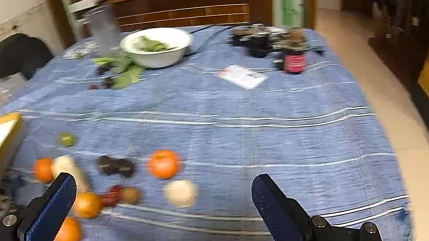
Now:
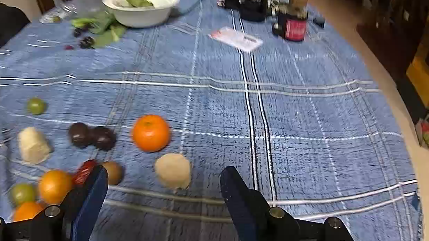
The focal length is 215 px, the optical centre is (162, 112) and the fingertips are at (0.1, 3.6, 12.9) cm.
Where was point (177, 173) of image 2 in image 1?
[183, 196]
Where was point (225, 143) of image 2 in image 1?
[223, 171]
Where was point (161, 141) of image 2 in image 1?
[171, 171]
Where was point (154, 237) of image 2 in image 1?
out of view
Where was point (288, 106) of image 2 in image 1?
[281, 137]
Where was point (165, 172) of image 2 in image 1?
[174, 195]
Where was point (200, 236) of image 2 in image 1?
out of view
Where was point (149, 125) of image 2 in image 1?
[162, 158]
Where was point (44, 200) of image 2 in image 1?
[77, 215]
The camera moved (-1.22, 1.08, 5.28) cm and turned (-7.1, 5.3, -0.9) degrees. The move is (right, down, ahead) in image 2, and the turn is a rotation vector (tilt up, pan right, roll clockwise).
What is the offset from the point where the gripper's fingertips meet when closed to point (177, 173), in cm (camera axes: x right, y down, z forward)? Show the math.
Match in image 1: (183, 196)
Lens distortion: small
Corrected for the turn = (183, 196) rotated by (7.1, -5.3, 0.9) degrees = (162, 166)
Shift in x = 162 - 177 = -15 px
Pixels from centre = 162 - 162 = 0 px
Depth = (focal length * move right - pixels from centre * move ahead) / shift = (215 * (-1.22) - 0 * 5.28) / (-15) = (-262.3 - 0) / (-15) = -262.3 / (-15) = 17.5 cm
Right of the camera = (x - centre x) * depth / focal length = (177 - 162) * 17.5 / 215 = 1.2 cm
Down from the camera = (y - centre y) * depth / focal length = (173 - 112) * 17.5 / 215 = 5.0 cm
Offset = (right, down, depth) - fingertips = (1.2, 5.0, 17.5) - (0.1, 3.6, 12.9) = (1.1, 1.4, 4.6) cm
Between the fingers? no
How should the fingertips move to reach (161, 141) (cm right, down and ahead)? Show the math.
Match in image 1: (171, 171)
Lens distortion: small
Corrected for the turn = (171, 171) rotated by (7.1, -5.3, 0.9) degrees = (150, 143)
Shift in x = 150 - 161 = -11 px
Pixels from centre = 150 - 162 = -12 px
Depth = (focal length * move right - pixels from centre * move ahead) / shift = (215 * (-1.22) - (-12) * 5.28) / (-11) = (-262.3 - (-63.36)) / (-11) = -198.94 / (-11) = 18.1 cm
Right of the camera = (x - centre x) * depth / focal length = (161 - 162) * 18.1 / 215 = -0.1 cm
Down from the camera = (y - centre y) * depth / focal length = (141 - 112) * 18.1 / 215 = 2.4 cm
Offset = (right, down, depth) - fingertips = (-0.1, 2.4, 18.1) - (0.1, 3.6, 12.9) = (-0.2, -1.2, 5.2) cm
Between the fingers? no
